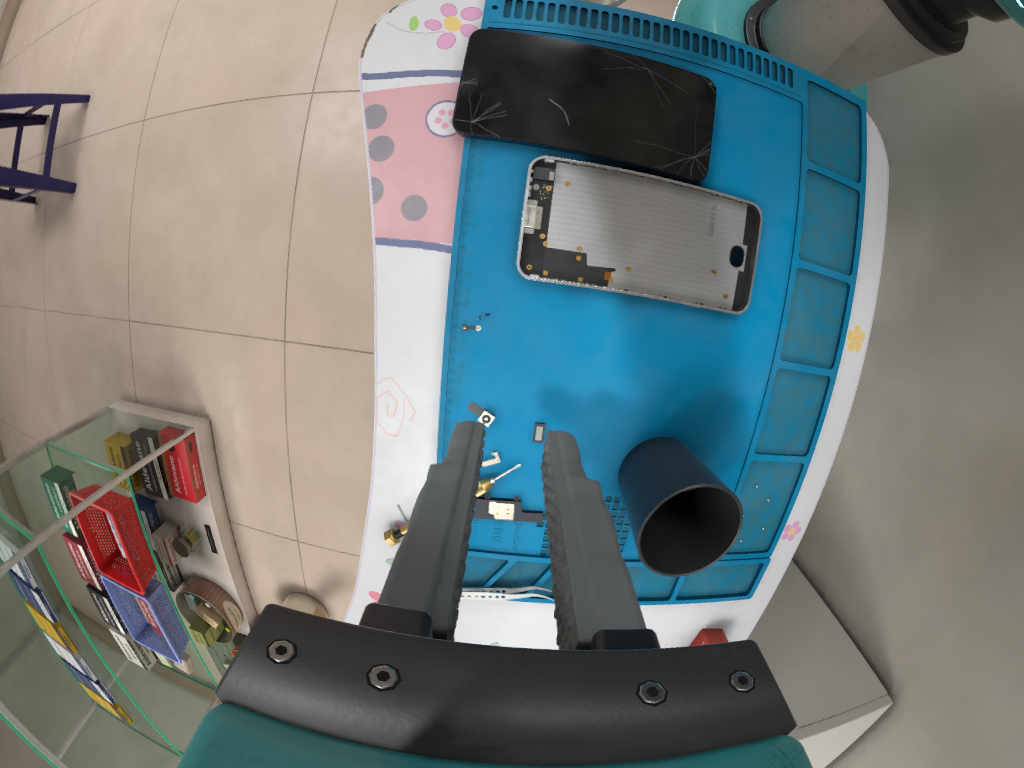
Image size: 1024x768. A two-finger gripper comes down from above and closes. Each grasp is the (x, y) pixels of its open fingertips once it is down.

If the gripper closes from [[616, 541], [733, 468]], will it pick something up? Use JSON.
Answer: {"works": true}

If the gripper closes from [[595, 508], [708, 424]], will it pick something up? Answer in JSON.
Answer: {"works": false, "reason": "slips"}

